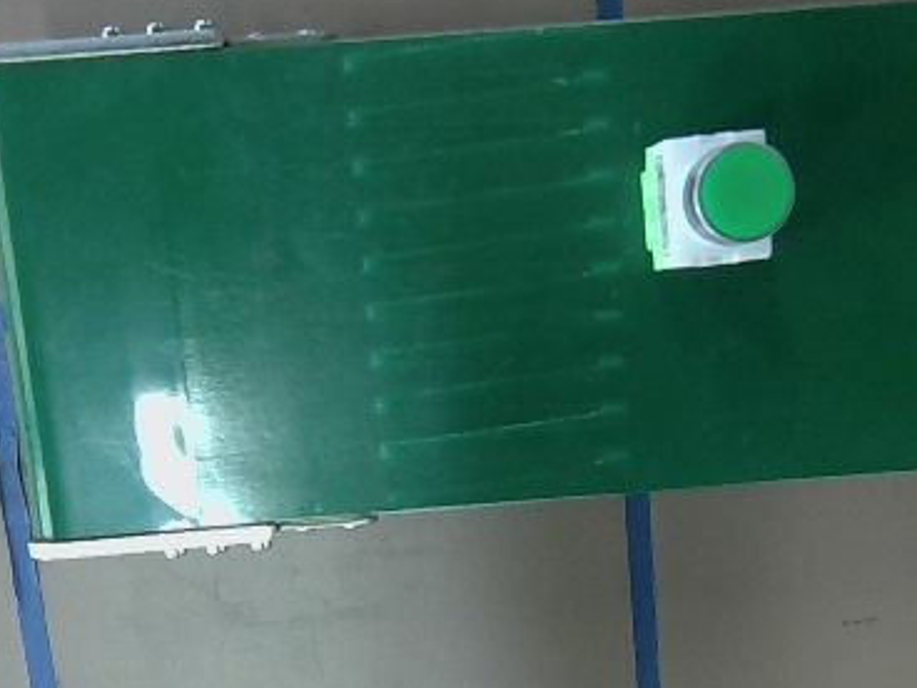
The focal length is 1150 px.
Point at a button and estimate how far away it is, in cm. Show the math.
Location: (726, 198)
Opposite edges: (745, 140), (745, 243)
Size in the image = 243 - 140 = 103 px
True size ≈ 3.0 cm
Distance from the camera = focal length × true size / size in the image = 1150 × 3.0 / 103 = 33.5 cm
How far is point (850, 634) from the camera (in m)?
0.472
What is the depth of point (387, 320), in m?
0.382
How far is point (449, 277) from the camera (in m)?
0.380
